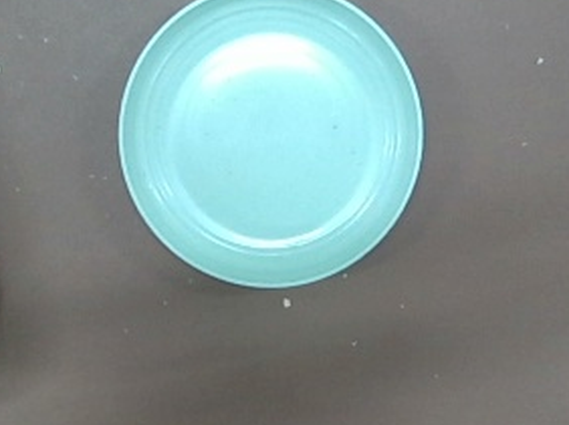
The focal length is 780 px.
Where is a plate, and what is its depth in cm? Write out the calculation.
Pixel: (273, 117)
Edge pixels: (120, 134), (422, 134)
Size in the image = 422 - 120 = 302 px
Actual size ≈ 19.8 cm
Depth = focal length × actual size / size in the image = 780 × 19.8 / 302 = 51.1 cm
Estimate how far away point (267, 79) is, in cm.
51.8
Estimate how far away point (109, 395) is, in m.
0.57
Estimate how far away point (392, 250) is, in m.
0.55
